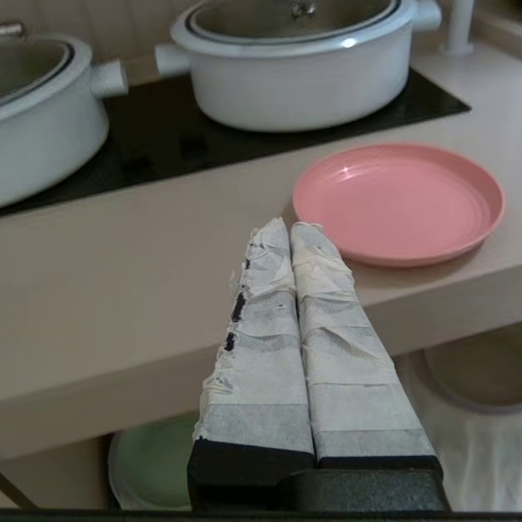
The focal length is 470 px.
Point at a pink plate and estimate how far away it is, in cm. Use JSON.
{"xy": [402, 200], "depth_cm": 49.7}
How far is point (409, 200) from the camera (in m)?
0.49
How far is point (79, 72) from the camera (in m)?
0.57
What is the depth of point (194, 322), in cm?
40.7
